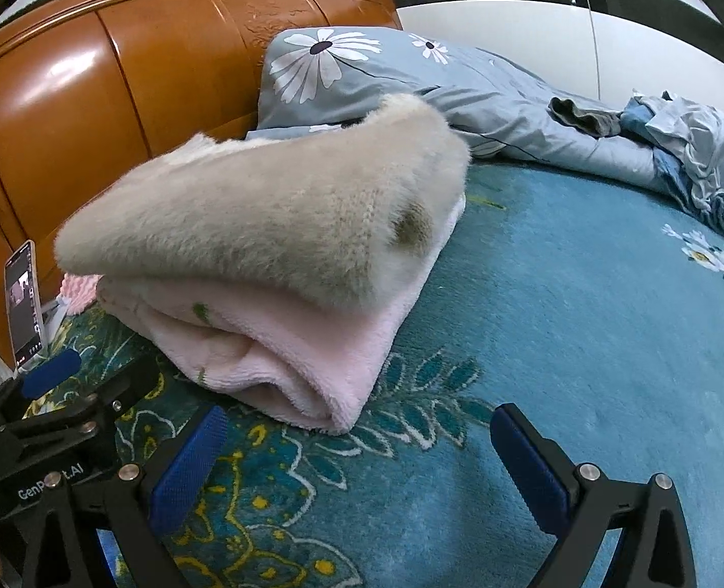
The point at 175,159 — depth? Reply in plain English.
10.2 inches, roughly.
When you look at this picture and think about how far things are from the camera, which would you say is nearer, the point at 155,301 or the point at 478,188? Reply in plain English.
The point at 155,301, it seems.
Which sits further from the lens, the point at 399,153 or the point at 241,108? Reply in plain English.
The point at 241,108 is the farther one.
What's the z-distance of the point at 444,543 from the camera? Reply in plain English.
3.4 inches, roughly.
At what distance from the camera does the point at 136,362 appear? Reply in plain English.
I'd estimate 4.8 inches.
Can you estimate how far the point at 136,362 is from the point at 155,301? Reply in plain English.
My estimate is 2.0 inches.
